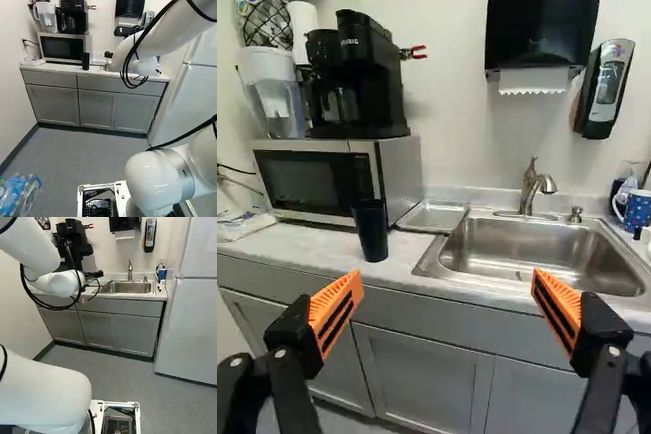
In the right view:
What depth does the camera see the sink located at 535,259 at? 88.6 cm
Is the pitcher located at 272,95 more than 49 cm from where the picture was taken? Yes
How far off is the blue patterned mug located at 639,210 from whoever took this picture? 69.7 cm
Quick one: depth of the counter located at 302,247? 72.3 cm
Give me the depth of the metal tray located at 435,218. 92.2 cm
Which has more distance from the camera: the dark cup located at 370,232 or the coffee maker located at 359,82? The coffee maker
